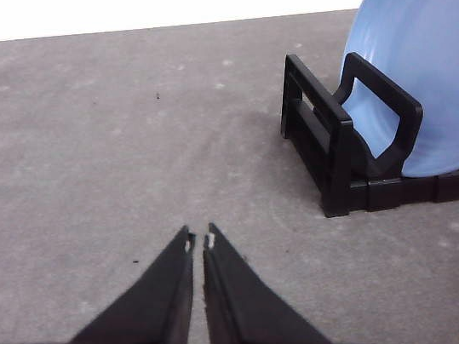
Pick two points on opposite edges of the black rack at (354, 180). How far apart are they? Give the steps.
True size ≈ 12.9 cm
Edge pixels: (357, 54), (378, 210)
Apparent size = sqrt((378 - 357)^2 + (210 - 54)^2) = 157 px
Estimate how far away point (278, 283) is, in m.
0.237
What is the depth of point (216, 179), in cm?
32.6
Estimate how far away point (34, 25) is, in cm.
68.0
